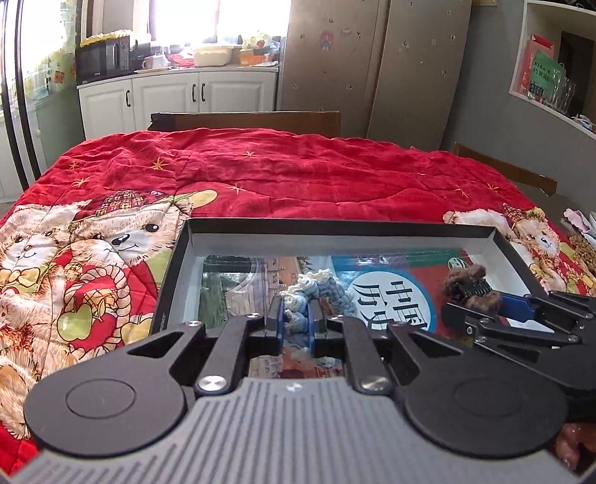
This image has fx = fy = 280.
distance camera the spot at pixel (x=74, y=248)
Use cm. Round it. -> 22 centimetres or so.
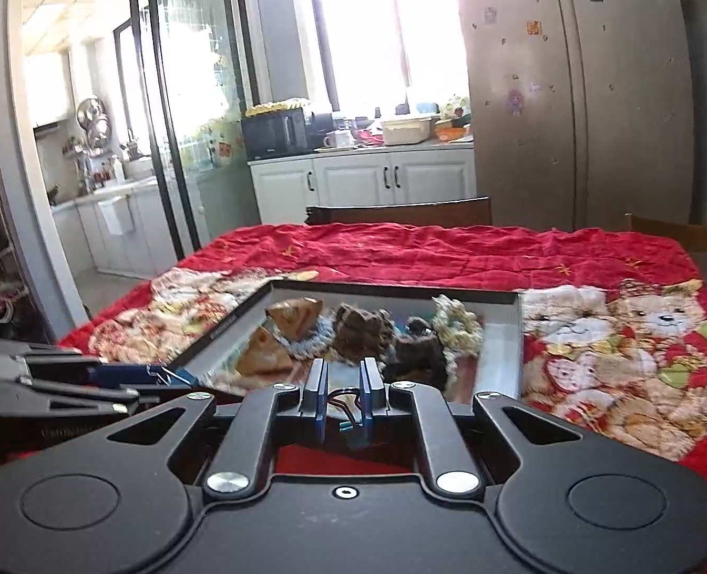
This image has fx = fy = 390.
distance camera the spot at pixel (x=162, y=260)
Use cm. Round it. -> 272 centimetres or so.
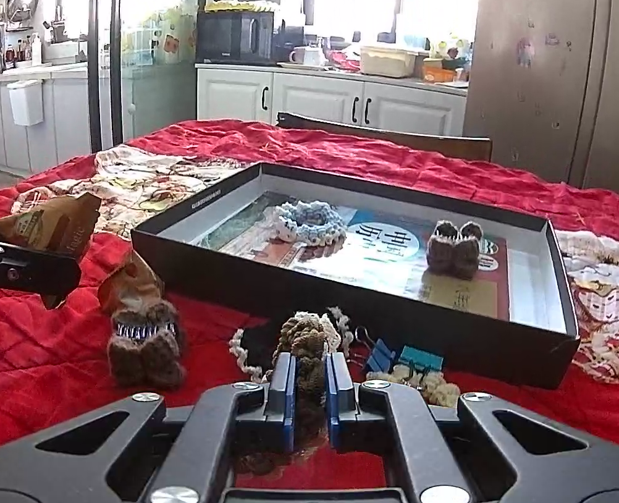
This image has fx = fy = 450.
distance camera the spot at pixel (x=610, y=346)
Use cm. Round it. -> 29 centimetres or so.
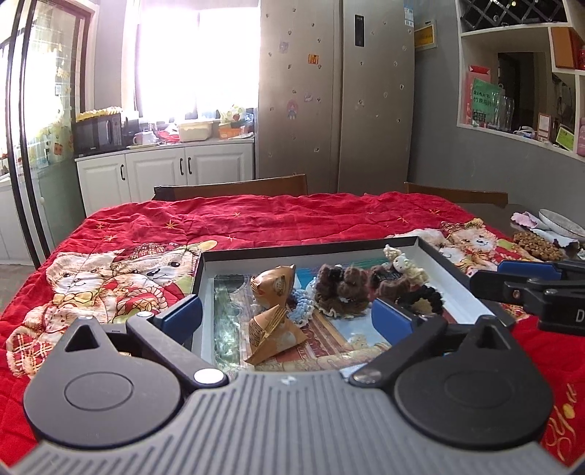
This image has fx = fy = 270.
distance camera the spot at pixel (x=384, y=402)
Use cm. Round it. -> 5 centimetres or so.
